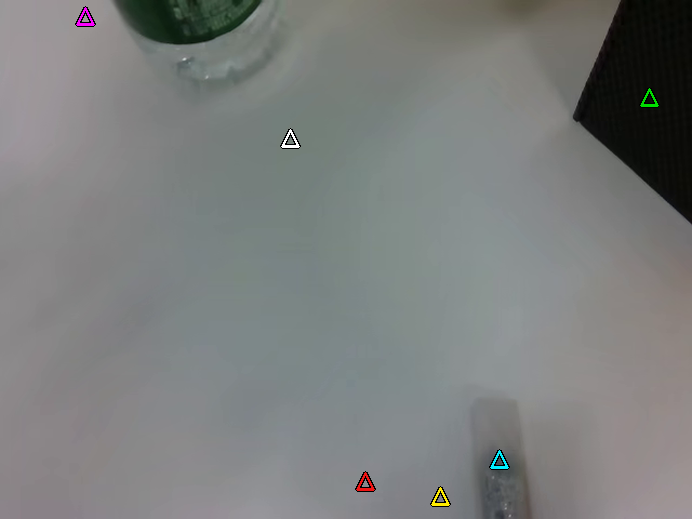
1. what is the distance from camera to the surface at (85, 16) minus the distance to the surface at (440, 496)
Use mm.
73 mm
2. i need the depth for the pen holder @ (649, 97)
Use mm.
203 mm
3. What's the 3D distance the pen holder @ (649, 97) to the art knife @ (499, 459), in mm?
121 mm
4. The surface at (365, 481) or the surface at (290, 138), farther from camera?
The surface at (290, 138)
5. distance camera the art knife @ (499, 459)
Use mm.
206 mm
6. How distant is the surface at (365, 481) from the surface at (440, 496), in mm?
24 mm
